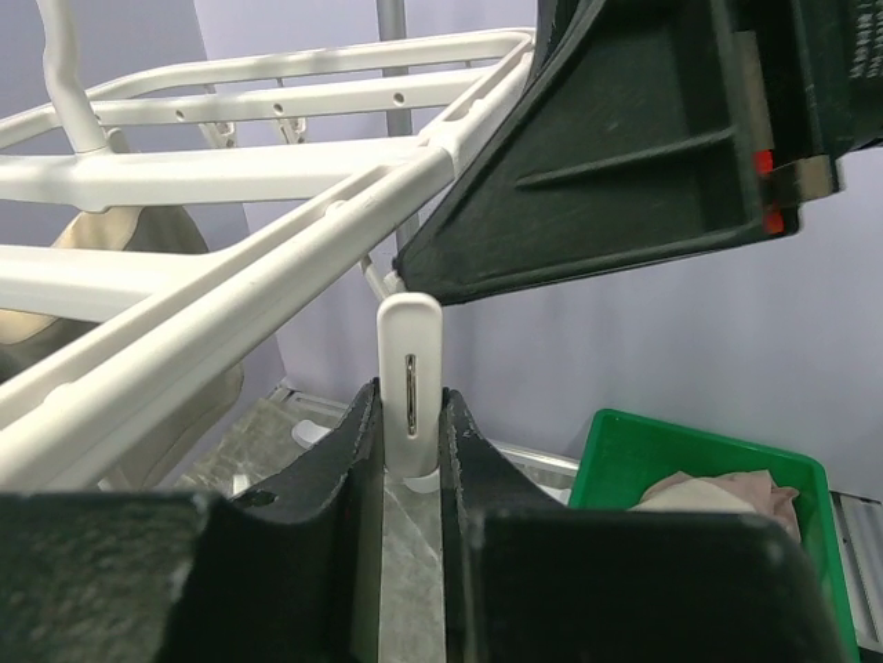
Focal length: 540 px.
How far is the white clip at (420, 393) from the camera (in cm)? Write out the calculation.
True span ≈ 1.4 cm
Opposite edges: (381, 393), (442, 393)
Span in the image = 442 − 381 = 61 px
Depth = focal length × true span ÷ span in the image = 540 × 1.4 ÷ 61 = 12.4 cm
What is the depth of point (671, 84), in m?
0.12
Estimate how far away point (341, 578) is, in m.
0.07
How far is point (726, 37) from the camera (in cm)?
11.4
